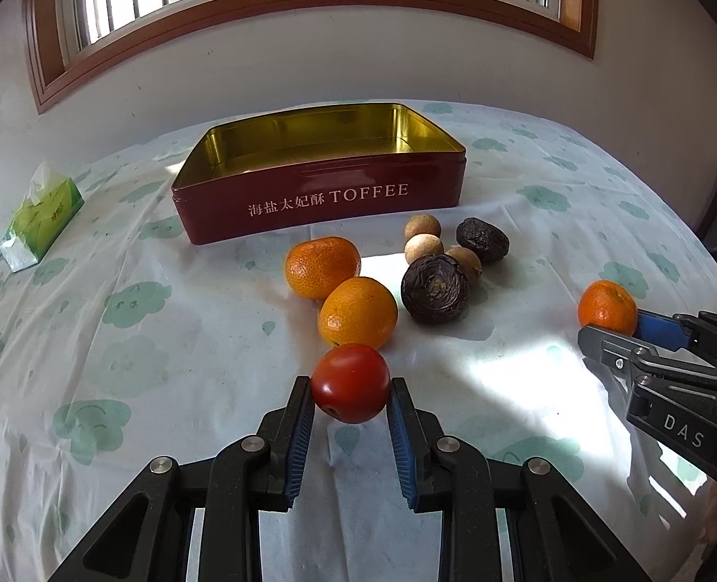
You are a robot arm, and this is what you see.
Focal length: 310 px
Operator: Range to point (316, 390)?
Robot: 10.7 cm
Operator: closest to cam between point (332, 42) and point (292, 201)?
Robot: point (292, 201)
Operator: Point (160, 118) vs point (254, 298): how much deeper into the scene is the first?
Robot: 36.3 cm
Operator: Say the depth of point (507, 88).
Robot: 59.1 cm
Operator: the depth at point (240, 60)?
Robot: 49.6 cm
